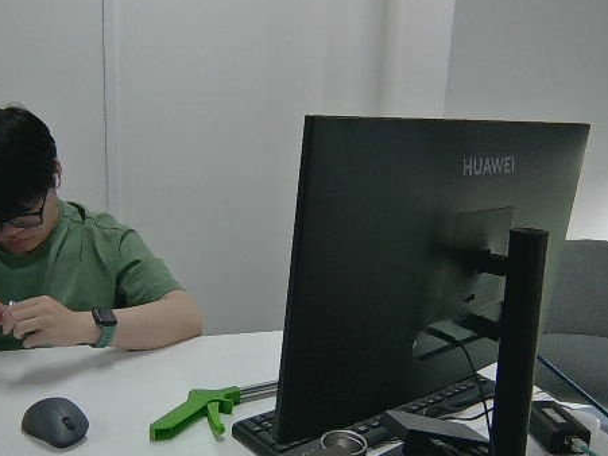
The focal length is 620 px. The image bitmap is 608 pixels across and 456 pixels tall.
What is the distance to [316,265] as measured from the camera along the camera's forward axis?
0.562 meters

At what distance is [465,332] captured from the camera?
2.467 feet

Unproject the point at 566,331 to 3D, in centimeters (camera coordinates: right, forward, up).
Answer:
(69.2, 165.6, -27.2)

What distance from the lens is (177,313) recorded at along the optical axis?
1183mm

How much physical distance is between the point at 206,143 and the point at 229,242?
1.307ft

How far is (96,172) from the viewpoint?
2.250 metres

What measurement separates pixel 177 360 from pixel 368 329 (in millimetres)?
559

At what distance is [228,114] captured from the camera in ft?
7.778

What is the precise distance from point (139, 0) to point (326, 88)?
0.766 metres

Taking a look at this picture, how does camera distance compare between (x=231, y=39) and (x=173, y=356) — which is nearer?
(x=173, y=356)

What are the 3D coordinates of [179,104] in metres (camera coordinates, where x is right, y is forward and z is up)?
(-0.458, 2.302, 0.455)

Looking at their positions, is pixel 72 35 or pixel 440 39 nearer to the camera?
pixel 440 39

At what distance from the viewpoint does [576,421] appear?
87.2 cm

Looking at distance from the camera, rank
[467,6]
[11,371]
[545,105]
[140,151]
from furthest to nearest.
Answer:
1. [140,151]
2. [545,105]
3. [467,6]
4. [11,371]

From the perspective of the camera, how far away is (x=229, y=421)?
35.19 inches

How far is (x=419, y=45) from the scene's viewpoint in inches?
78.78

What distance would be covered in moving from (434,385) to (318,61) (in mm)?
1906

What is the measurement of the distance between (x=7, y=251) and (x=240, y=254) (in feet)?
4.456

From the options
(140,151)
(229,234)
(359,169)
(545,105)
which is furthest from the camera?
(229,234)

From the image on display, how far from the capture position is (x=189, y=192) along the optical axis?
2.380 meters

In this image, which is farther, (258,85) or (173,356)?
(258,85)

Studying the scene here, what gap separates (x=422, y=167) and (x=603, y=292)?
1.217m

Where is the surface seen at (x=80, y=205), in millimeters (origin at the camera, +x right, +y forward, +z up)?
(-485, 1339, 48)
